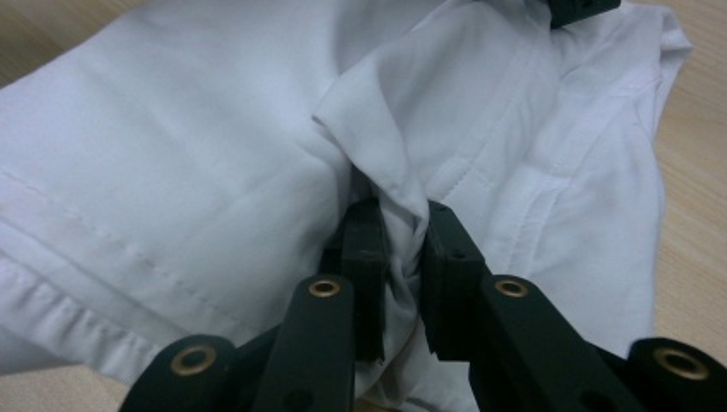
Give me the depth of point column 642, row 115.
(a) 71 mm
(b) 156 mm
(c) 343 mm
(b) 156 mm
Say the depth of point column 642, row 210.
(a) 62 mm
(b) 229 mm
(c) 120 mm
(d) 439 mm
(c) 120 mm
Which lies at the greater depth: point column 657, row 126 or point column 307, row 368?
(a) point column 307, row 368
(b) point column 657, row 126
(b) point column 657, row 126
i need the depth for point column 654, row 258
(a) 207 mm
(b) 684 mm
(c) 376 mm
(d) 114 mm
(d) 114 mm
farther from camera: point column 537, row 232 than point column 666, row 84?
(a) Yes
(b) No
(b) No
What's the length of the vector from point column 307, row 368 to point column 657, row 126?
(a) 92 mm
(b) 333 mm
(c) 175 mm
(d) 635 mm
(c) 175 mm
